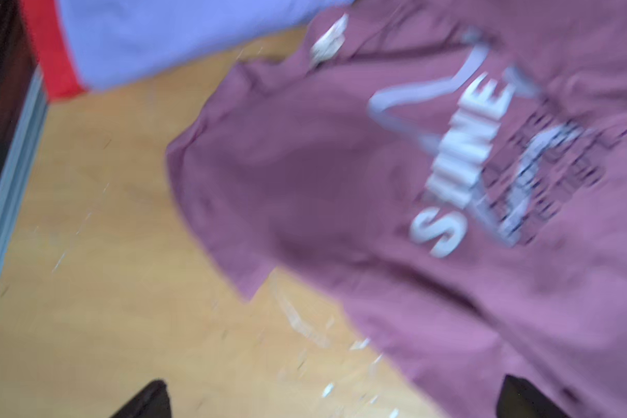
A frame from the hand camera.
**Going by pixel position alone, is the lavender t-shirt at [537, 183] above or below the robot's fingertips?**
Above.

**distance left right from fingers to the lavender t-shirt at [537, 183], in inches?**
Right by 5.7 inches.

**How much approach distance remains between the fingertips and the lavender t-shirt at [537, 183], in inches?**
6.1 inches.

